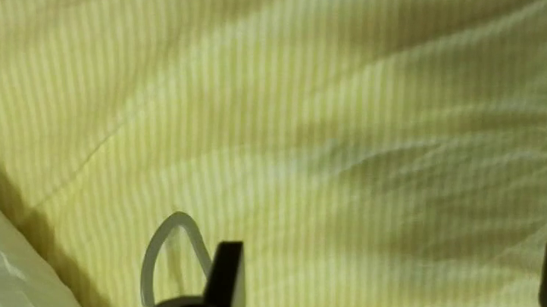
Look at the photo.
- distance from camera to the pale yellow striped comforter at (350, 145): 15 inches
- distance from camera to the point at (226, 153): 16 inches
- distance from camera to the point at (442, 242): 16 inches
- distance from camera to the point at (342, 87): 15 inches
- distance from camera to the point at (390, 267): 16 inches
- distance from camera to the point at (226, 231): 17 inches
